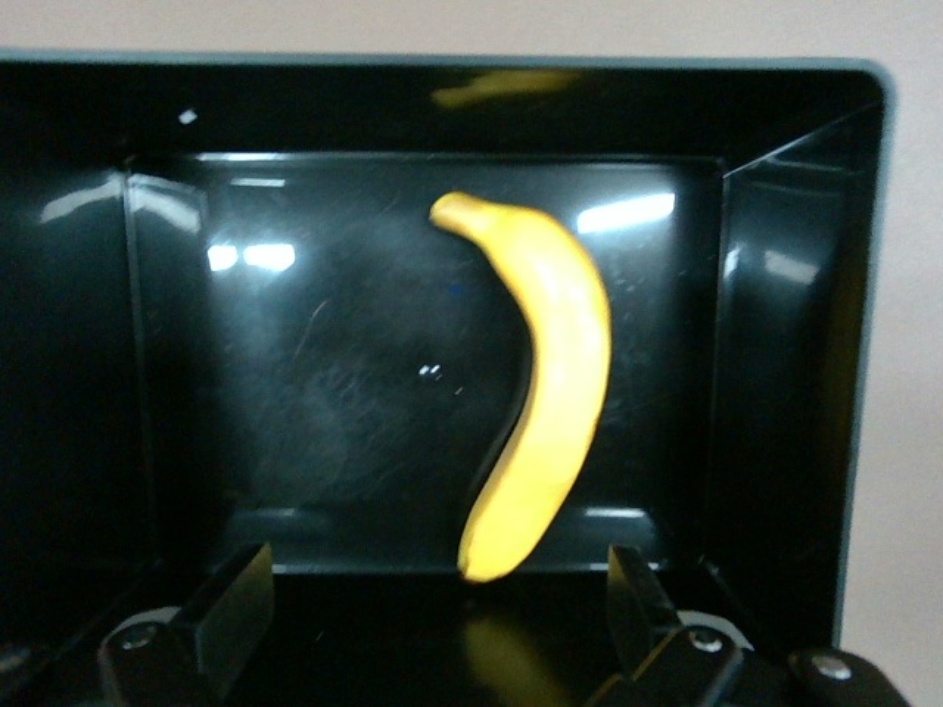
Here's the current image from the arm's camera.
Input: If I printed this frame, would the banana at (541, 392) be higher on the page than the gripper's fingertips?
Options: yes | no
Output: yes
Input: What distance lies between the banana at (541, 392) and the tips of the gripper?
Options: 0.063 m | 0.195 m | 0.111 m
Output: 0.111 m
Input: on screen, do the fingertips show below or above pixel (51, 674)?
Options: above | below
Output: above
